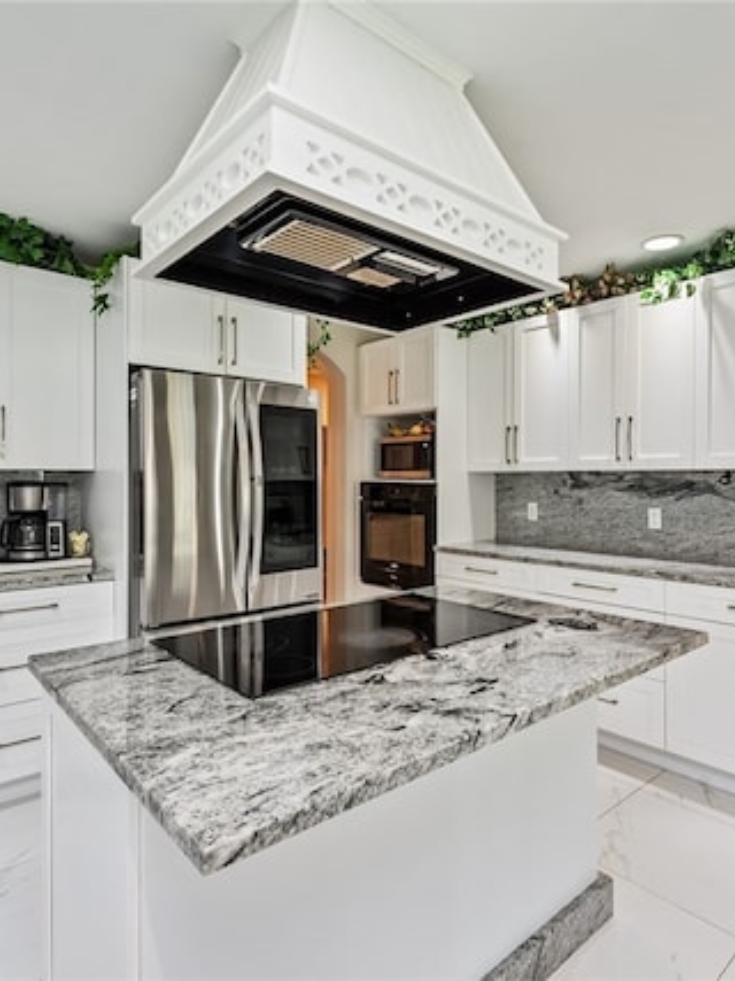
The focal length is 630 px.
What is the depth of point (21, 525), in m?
2.88
